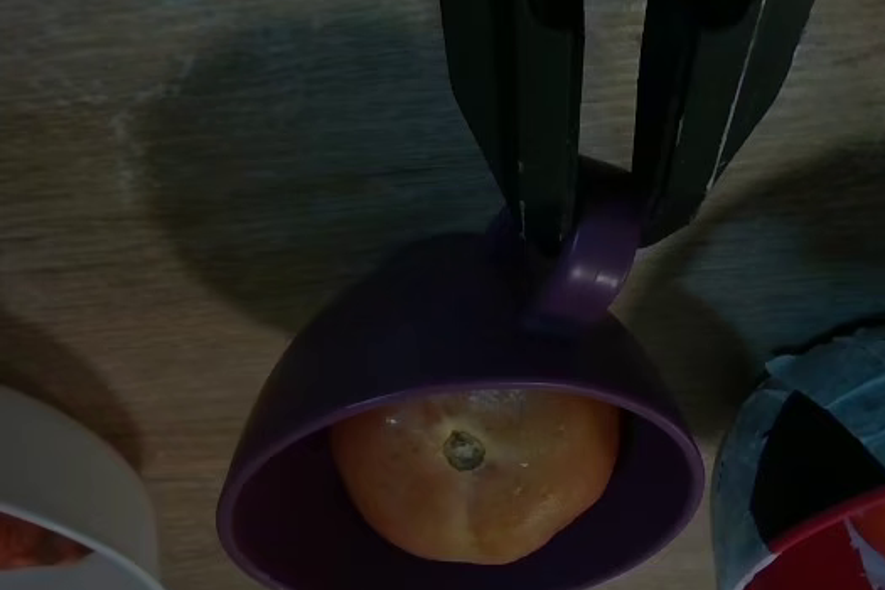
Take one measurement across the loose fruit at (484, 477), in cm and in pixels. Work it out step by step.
Real span ~ 6.3 cm
Edges: (341, 477), (609, 477)
Apparent span = 609 - 341 = 268 px
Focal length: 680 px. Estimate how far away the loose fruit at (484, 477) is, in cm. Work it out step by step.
Distance = focal length * real span / apparent span = 680 * 6.3 / 268 = 16.0 cm
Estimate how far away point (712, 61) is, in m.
0.066
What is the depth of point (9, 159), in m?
0.163
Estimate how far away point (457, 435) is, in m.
0.150
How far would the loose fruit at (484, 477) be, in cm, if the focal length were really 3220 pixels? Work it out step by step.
Distance = focal length * real span / apparent span = 3220 * 6.3 / 268 = 75.7 cm
